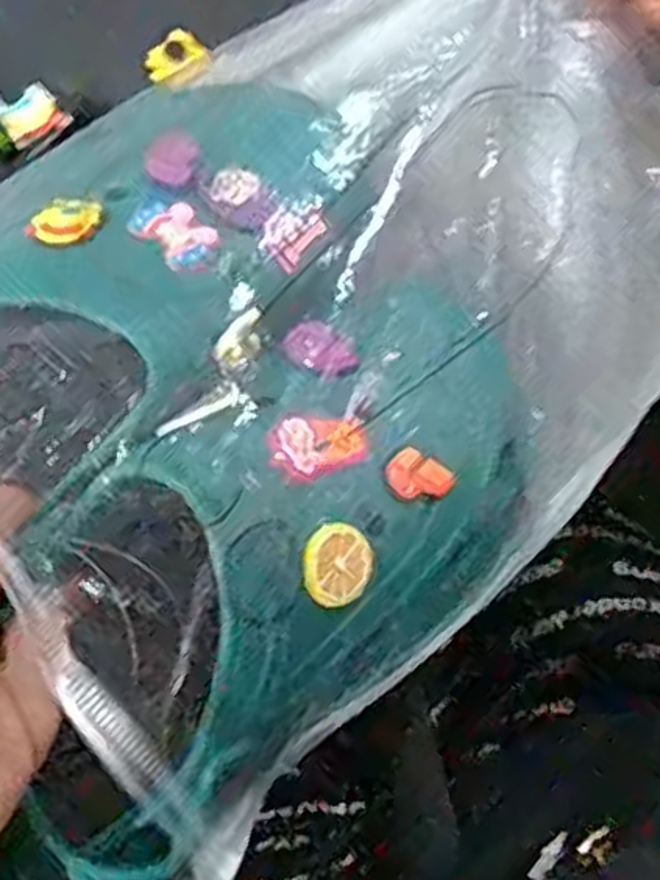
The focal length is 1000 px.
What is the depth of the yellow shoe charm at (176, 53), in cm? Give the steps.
Endpoints: (150, 82), (200, 40)
Actual size ≈ 3.2 cm
Size in the image = √((200 − 150)² + (82 − 40)²) = 65 px
Distance = focal length × actual size / size in the image = 1000 × 3.2 / 65 = 49.2 cm
